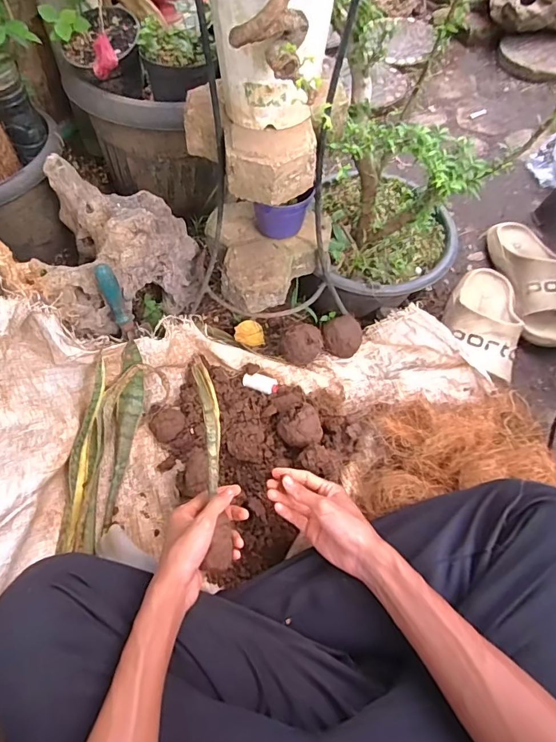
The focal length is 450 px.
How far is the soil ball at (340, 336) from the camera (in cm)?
73.9
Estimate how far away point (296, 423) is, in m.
0.626
